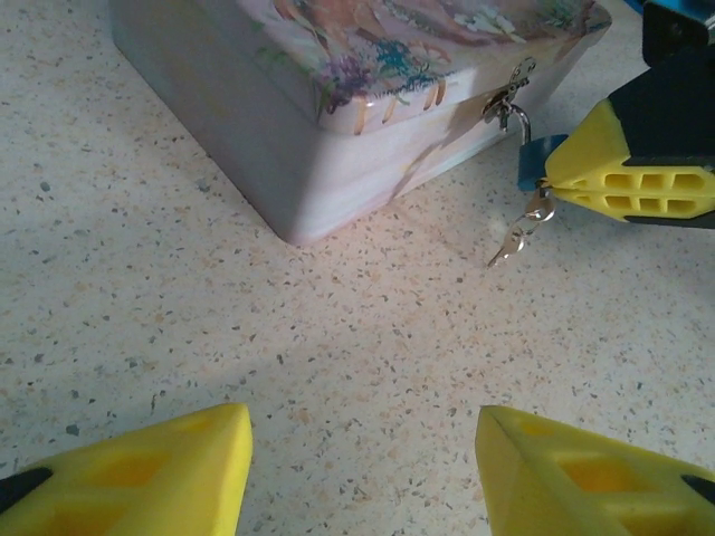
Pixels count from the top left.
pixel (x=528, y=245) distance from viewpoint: 261mm.
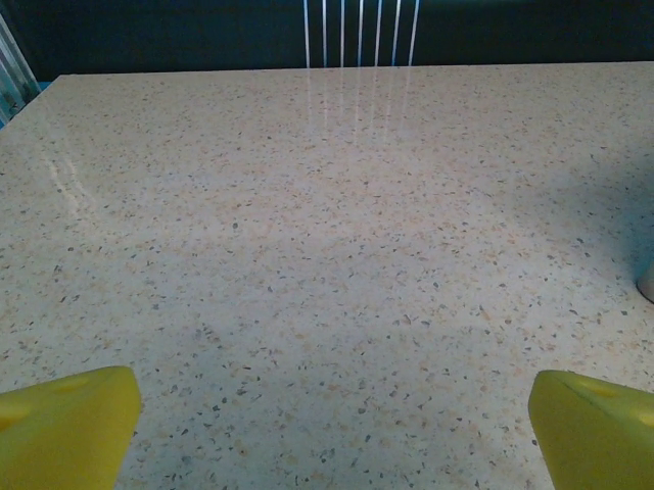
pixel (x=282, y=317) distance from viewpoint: 203mm.
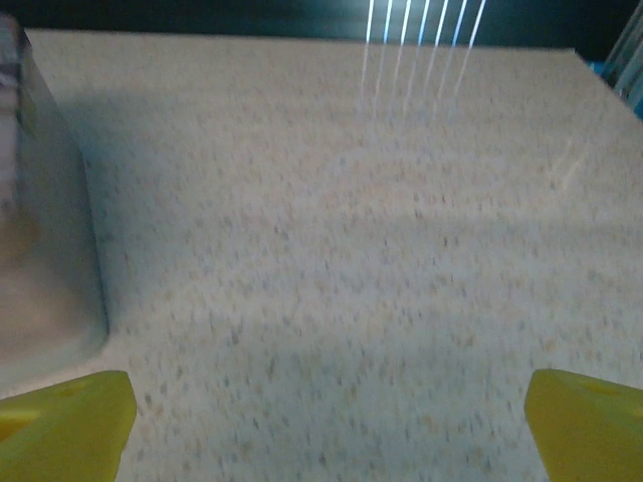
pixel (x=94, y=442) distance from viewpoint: 80mm.
